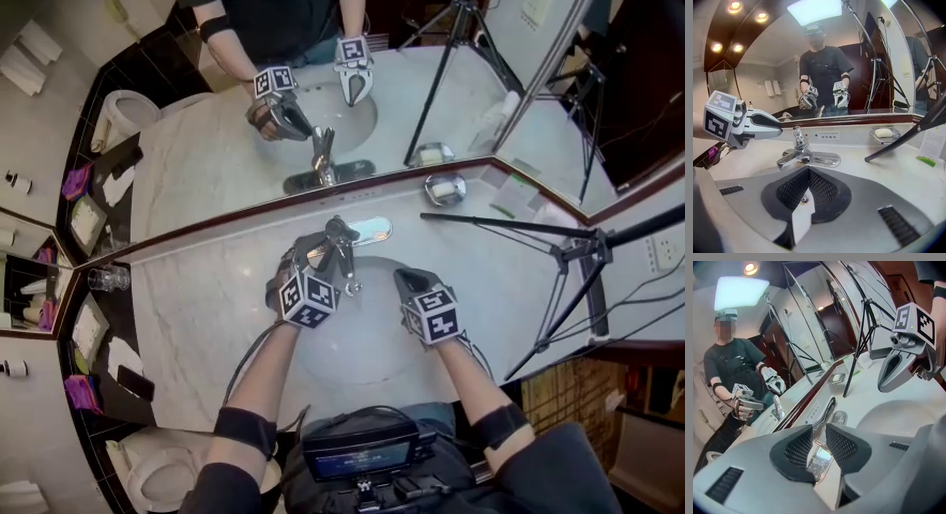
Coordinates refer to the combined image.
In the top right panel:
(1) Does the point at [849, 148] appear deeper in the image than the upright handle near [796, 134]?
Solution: Yep
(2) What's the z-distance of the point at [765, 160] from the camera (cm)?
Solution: The depth is 29.8 centimeters.
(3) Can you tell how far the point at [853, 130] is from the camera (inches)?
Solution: Approximately 11.2 inches.
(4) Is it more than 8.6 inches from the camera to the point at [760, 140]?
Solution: Yep
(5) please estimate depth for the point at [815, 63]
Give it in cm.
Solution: Maybe 66.5 centimeters.
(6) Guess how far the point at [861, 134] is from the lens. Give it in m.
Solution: It's 0.280 meters away.
